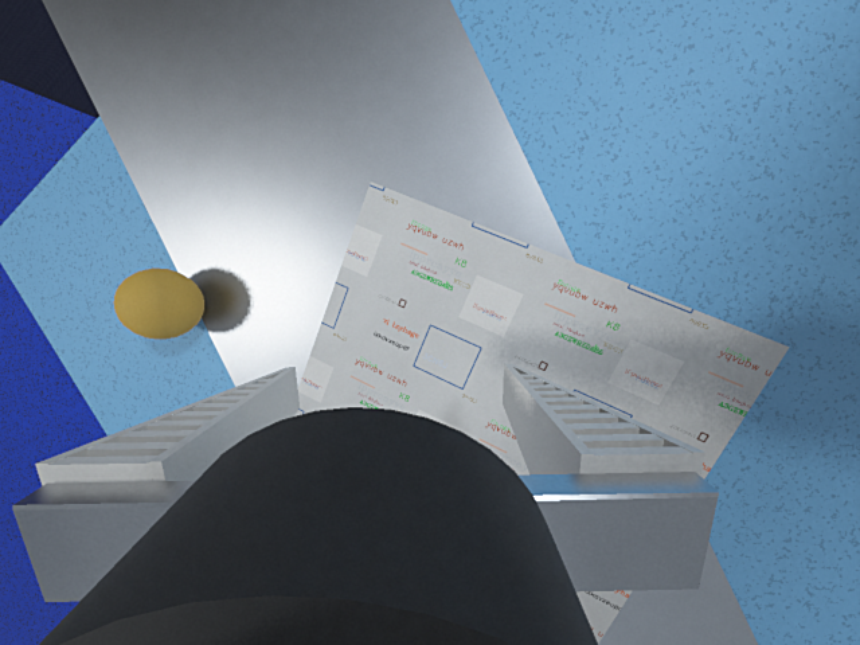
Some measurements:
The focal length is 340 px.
am I lined up on the spot at pixel (457, 293) to within 24 millimetres
Answer yes or no. No
Horizontal and vertical move so the jaws point at the ball? Roughly is fine. Say it as you would aloud. One hundred twenty-eight millimetres to the left and eighteen millimetres up
The ball is how far from the camera? Roughly is fine. Say it as you would aloud. One hundred seventy-six millimetres
Test item: indicate whether the spot at pixel (457, 331) is located left or right of the gripper. Right
Before approaching the spot at pixel (511, 261), how far must I move horizontally and vertically to be lined up? Roughly is fine. Say it as you would aloud. Fifty-one millimetres to the right and forty millimetres up
Would moving the gripper 82 millimetres in its pointing direction leave it still before the spot at pixel (511, 261)? Answer yes or no. No
